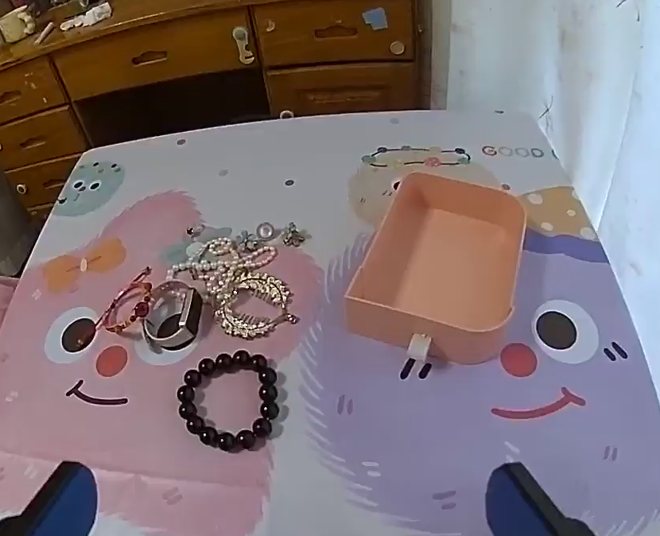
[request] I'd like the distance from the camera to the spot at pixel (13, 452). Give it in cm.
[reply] Maybe 36.2 cm.
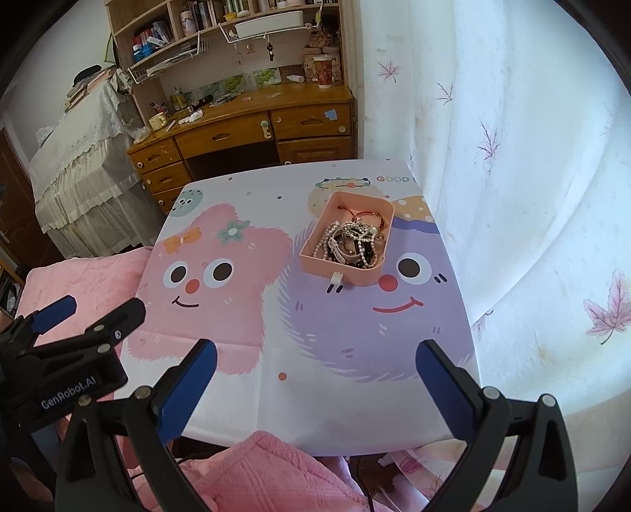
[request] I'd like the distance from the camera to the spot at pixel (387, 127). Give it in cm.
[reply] Maybe 57.5 cm.
